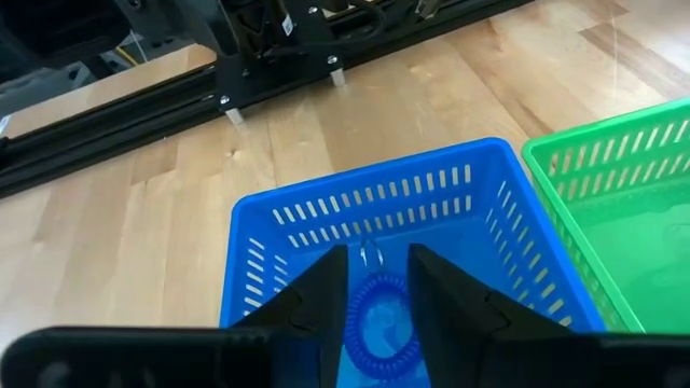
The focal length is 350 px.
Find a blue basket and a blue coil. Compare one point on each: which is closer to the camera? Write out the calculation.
Blue basket: at (446, 198), depth ≈ 20.6 cm
Blue coil: at (384, 368), depth ≈ 17.8 cm
Comparison: 17.8 < 20.6
Closer: blue coil
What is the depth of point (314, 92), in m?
0.34
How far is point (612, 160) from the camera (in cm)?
18.4
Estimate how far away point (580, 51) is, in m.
0.28
